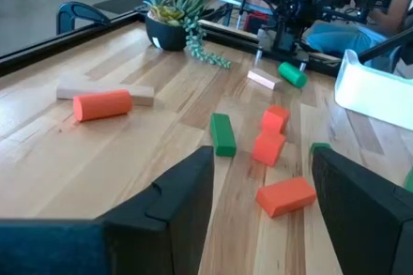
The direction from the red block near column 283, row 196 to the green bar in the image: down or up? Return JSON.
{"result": "up"}
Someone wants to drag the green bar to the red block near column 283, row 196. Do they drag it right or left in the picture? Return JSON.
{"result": "right"}
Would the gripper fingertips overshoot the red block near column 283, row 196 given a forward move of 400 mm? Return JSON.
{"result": true}
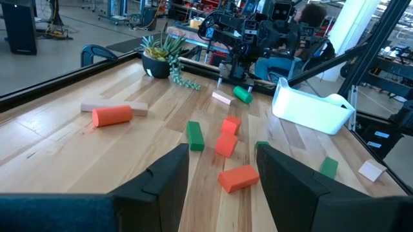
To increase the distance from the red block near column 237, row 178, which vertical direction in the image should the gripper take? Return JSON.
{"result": "up"}
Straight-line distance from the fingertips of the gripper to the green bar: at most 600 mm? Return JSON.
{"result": true}
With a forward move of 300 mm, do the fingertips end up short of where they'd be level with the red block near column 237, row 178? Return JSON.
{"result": false}
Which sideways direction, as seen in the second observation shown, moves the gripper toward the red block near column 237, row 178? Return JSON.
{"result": "right"}
